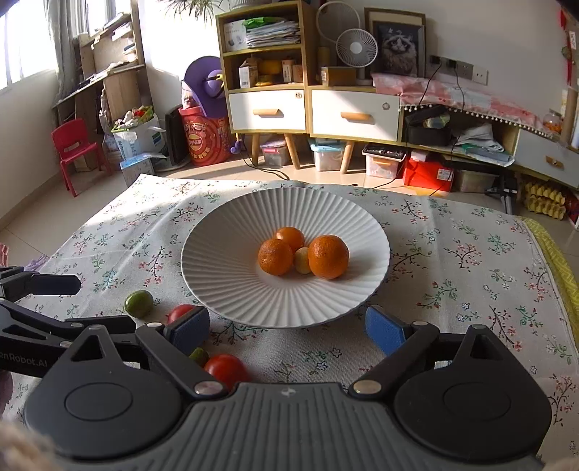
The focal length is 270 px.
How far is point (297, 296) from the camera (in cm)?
24.3
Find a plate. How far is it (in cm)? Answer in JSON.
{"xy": [232, 232], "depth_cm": 30.5}
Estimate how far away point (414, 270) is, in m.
0.266
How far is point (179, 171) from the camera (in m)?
1.354
